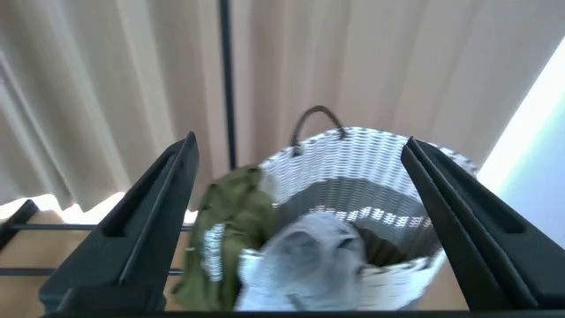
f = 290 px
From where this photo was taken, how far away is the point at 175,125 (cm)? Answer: 82.6 centimeters.
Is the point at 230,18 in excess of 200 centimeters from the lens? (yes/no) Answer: No.
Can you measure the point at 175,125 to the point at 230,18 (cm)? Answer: 33.8 centimeters.
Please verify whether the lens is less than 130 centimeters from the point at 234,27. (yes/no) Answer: Yes.
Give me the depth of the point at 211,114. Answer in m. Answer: 0.814 meters.
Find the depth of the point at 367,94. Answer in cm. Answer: 82.7 centimeters.
